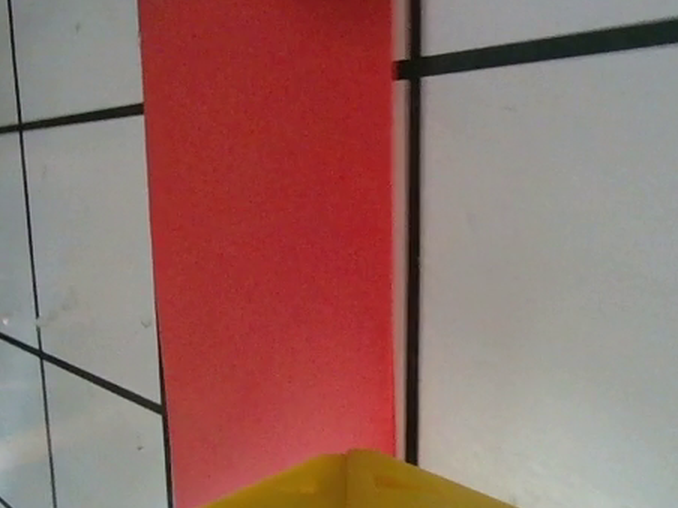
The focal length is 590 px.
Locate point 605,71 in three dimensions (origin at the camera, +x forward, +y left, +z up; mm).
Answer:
(97, -43, 30)

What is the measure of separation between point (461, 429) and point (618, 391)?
0.034m

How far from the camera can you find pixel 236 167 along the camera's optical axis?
0.160 meters

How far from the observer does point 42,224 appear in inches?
9.70

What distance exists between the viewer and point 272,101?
0.147m

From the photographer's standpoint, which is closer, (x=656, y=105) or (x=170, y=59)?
(x=656, y=105)

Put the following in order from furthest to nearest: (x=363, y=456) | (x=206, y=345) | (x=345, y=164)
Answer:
1. (x=206, y=345)
2. (x=345, y=164)
3. (x=363, y=456)

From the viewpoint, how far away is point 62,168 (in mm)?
228

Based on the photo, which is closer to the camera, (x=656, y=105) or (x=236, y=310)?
(x=656, y=105)

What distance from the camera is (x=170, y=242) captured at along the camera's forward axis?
0.184m

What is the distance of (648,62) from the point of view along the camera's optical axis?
93 millimetres

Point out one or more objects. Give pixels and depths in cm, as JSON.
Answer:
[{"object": "paper", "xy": [266, 200], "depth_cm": 15.3}]

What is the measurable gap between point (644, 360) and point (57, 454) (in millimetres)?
256

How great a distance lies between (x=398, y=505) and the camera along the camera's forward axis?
7.1cm

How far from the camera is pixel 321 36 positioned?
0.443ft

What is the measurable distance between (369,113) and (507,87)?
0.103 ft

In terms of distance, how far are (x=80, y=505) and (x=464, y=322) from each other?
0.711 feet

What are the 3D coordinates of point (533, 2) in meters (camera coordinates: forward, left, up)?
(0.103, -0.034, 0.044)
